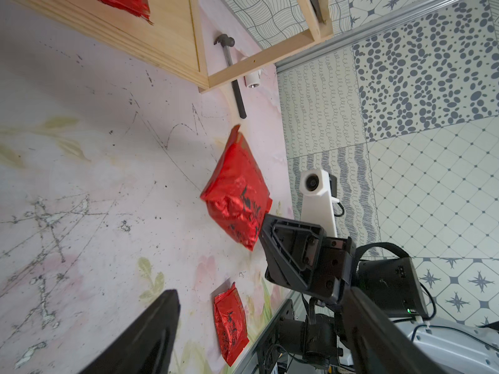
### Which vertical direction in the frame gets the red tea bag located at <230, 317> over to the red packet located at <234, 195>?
Up

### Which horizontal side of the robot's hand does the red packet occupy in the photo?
Left

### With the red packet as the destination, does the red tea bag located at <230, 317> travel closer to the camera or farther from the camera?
Closer

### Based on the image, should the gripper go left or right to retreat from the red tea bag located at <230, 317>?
Right

